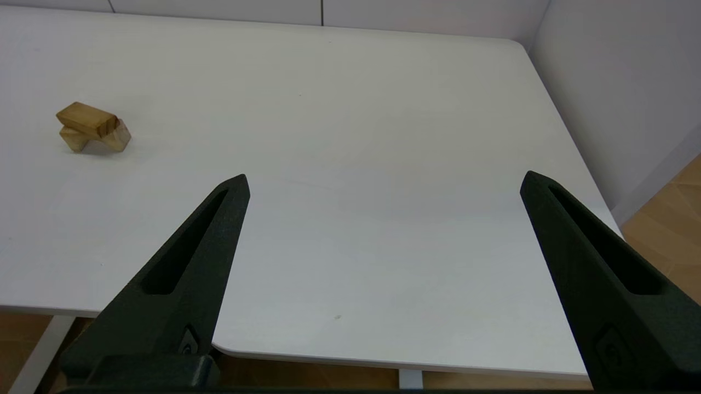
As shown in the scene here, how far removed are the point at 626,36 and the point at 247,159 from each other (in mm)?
488

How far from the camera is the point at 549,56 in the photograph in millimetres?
618

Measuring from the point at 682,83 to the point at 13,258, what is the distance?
0.664 metres

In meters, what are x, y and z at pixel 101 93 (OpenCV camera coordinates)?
(-0.368, -0.158, 0.513)

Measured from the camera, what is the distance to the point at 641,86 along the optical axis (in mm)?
401

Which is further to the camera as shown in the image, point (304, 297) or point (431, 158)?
point (431, 158)

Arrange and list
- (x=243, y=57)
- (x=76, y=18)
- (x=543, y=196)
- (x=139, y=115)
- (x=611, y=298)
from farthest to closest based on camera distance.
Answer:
(x=76, y=18) > (x=243, y=57) > (x=139, y=115) > (x=543, y=196) > (x=611, y=298)

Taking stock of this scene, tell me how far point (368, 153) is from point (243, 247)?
7.66 inches

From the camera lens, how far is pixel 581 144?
501mm

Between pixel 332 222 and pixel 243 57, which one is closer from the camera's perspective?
pixel 332 222

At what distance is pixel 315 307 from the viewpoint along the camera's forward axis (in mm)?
307

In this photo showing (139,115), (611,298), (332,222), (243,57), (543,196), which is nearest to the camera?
(611,298)

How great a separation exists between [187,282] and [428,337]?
0.838 feet

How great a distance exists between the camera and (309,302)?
12.20 inches

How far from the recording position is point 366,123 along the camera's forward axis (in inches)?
19.22

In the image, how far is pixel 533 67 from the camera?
62.3 cm

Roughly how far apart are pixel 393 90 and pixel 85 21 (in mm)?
608

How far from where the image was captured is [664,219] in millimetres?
1232

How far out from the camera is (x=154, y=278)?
0.263 ft

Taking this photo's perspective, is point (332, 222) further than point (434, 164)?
No

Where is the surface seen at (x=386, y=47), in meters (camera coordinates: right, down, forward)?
(0.062, -0.284, 0.648)

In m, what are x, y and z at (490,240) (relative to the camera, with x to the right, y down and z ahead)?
(0.142, 0.040, 0.363)

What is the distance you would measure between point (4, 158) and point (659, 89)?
74.2 centimetres
